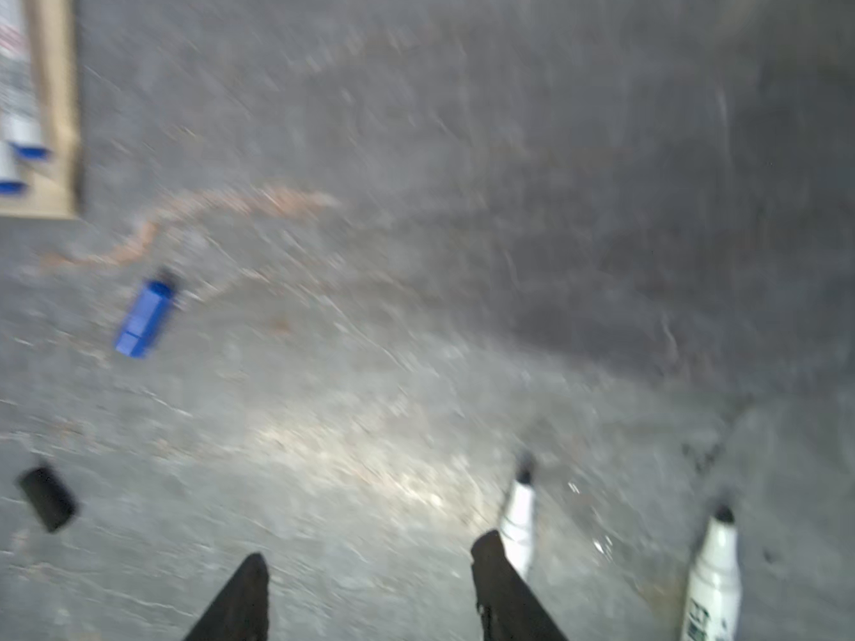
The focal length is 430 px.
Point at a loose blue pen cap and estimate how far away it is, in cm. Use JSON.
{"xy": [145, 318], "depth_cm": 19.6}
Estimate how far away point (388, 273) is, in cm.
17.1
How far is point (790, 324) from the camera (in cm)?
13.5
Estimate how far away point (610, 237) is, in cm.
14.6
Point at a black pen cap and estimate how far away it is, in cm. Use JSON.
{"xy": [48, 497], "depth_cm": 23.7}
